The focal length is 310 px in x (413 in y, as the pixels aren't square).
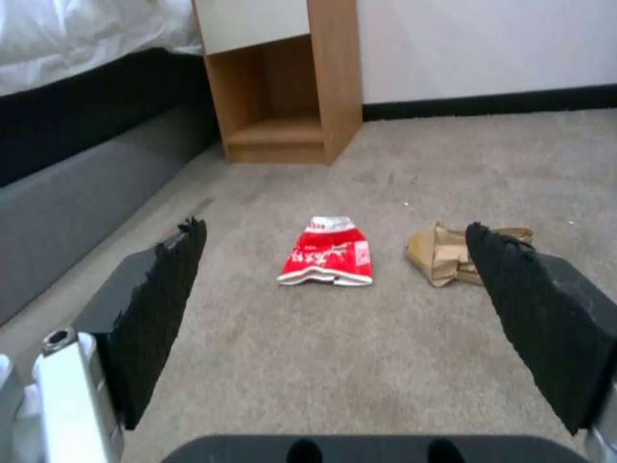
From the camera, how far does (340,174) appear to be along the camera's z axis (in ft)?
2.87

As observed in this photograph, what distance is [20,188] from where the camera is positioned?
655 mm

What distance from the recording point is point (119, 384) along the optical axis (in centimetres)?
7.5

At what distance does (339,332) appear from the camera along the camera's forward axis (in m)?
0.47

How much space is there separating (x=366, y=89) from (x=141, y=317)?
115.5cm

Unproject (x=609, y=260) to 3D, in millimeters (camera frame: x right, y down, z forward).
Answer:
(448, 32, 464)

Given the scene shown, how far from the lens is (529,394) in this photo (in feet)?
1.14

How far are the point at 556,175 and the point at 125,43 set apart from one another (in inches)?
41.05

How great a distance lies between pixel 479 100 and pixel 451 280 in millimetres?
682

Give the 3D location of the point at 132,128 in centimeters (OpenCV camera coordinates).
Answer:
(-52.6, -23.1, 92.1)

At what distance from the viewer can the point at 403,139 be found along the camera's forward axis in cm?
97.2

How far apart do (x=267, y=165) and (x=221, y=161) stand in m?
0.23

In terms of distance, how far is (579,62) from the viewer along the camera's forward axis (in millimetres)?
843

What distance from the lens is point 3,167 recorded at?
64.2 centimetres

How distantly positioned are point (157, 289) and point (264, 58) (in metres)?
1.26

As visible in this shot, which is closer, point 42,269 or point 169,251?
point 169,251

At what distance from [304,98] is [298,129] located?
0.845 feet

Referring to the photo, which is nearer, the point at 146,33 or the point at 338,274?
the point at 338,274

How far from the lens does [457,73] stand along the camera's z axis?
3.234 ft

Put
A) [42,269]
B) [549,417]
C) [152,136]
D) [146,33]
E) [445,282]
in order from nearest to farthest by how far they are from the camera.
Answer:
[549,417], [445,282], [42,269], [146,33], [152,136]

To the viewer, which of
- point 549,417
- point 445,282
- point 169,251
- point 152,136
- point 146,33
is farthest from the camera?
point 152,136

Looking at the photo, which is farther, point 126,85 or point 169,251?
point 126,85

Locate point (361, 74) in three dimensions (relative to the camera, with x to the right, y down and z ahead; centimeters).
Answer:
(18.7, -42.4, 111.9)
